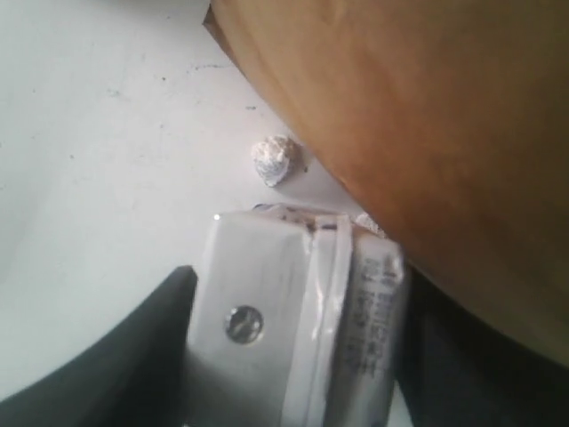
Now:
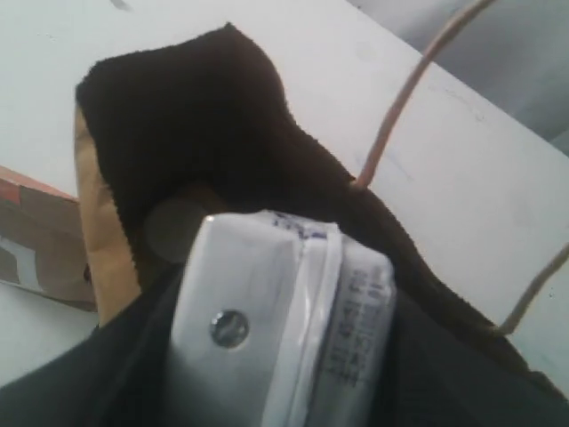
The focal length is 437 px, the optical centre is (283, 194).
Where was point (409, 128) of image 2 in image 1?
out of view
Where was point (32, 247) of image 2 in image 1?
out of view
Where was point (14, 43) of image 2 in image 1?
out of view
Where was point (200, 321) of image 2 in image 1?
moved
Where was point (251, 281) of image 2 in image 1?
moved
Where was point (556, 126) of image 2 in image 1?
out of view
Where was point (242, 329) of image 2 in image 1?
moved
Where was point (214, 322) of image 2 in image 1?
moved
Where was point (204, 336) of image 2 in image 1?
moved
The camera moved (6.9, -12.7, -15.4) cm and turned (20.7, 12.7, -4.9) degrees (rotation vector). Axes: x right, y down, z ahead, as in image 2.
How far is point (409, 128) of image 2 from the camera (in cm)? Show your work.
Same point in image 1: out of view, so can't triangulate
Depth ≈ 52.3 cm
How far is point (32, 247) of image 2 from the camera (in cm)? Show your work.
Same point in image 1: out of view, so can't triangulate
Depth ≈ 25.5 cm
